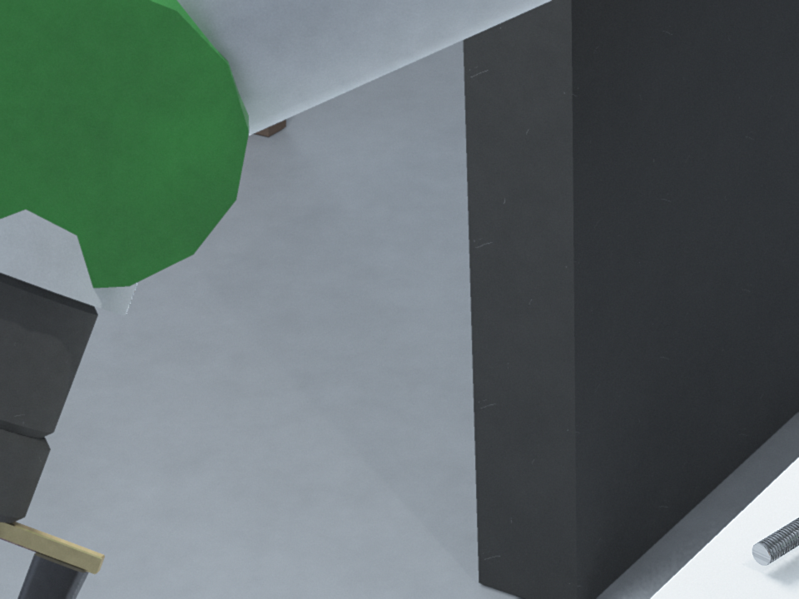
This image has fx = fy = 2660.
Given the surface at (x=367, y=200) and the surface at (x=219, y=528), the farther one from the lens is the surface at (x=367, y=200).
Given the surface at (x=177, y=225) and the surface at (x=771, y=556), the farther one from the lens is the surface at (x=771, y=556).
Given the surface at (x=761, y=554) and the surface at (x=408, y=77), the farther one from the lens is the surface at (x=408, y=77).
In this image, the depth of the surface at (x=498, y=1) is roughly 0.80 m.
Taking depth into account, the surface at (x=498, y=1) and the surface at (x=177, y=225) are 0.12 m apart.
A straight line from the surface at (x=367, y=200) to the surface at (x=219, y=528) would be 0.81 m long.
